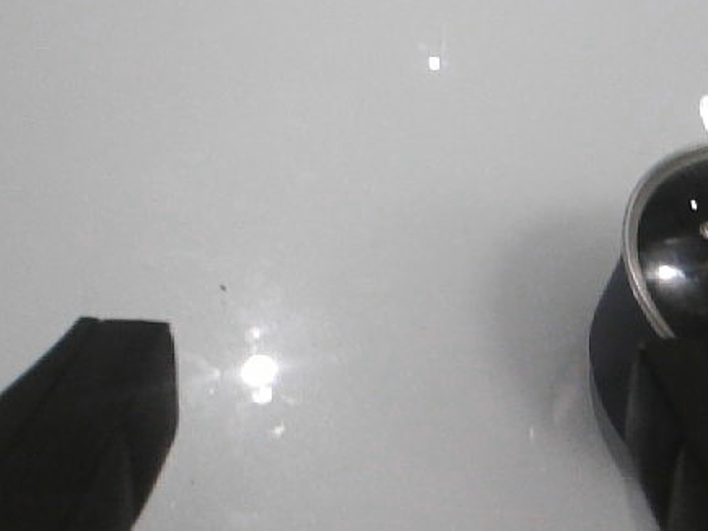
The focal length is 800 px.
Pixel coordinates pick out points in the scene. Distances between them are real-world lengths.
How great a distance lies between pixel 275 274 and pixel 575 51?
29.7 centimetres

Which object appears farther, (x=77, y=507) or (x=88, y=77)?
(x=88, y=77)

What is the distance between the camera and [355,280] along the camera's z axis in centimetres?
42.9

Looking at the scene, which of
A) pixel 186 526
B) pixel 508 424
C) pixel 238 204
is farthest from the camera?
pixel 238 204

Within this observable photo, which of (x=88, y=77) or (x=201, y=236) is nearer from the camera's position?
(x=201, y=236)

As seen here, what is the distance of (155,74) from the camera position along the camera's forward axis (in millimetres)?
530

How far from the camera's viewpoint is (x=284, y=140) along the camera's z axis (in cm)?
49.5

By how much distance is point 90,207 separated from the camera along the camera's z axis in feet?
1.493

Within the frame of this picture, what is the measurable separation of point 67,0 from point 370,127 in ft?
0.805

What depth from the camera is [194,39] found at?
554mm

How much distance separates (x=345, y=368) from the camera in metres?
0.394

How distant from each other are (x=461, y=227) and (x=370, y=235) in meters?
0.053

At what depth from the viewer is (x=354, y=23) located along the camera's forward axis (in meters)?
0.577

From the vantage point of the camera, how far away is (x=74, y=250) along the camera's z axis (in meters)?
0.436

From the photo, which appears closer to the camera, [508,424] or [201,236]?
[508,424]

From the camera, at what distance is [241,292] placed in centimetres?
42.2

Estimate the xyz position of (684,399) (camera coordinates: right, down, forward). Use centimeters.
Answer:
(3.9, 1.6, 9.3)

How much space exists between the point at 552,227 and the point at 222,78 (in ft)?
0.781

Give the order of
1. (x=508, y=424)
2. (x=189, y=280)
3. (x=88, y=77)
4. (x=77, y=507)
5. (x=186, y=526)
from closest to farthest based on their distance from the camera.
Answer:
1. (x=77, y=507)
2. (x=186, y=526)
3. (x=508, y=424)
4. (x=189, y=280)
5. (x=88, y=77)

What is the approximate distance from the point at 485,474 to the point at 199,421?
13.1cm

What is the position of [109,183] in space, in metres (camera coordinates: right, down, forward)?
(-0.139, -0.048, 0.467)

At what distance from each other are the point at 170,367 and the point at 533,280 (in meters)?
0.343

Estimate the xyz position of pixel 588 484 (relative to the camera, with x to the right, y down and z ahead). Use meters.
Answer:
(0.105, 0.098, 0.362)
